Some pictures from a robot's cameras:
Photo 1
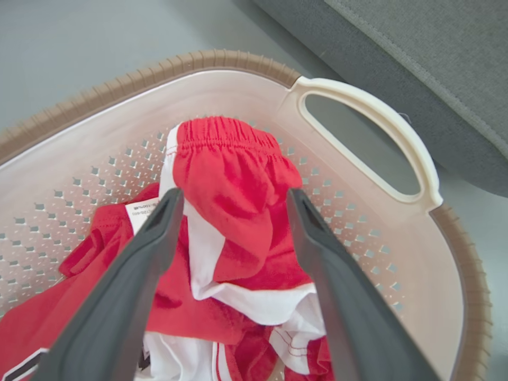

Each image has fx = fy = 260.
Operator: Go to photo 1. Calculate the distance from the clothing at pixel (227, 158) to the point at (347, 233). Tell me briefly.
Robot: Straight line: 13.4 centimetres.
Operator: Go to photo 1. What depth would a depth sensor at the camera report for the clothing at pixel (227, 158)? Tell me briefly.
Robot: The camera is 14.5 centimetres from the clothing at pixel (227, 158).
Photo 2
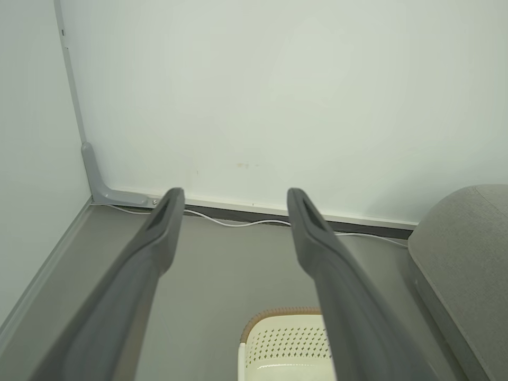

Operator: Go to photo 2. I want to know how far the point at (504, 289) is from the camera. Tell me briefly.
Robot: Depth: 44.6 centimetres.
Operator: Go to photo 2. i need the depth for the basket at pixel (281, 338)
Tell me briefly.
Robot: The depth is 47.0 centimetres.
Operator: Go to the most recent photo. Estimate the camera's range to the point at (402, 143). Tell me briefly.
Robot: Close to 66.9 centimetres.
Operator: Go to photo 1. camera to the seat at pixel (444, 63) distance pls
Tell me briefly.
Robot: Depth: 24.8 centimetres.
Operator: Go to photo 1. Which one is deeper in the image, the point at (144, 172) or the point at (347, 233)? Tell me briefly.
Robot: The point at (347, 233) is more distant.
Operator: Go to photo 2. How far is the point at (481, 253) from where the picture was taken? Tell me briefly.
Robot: I'd say 49.6 centimetres.
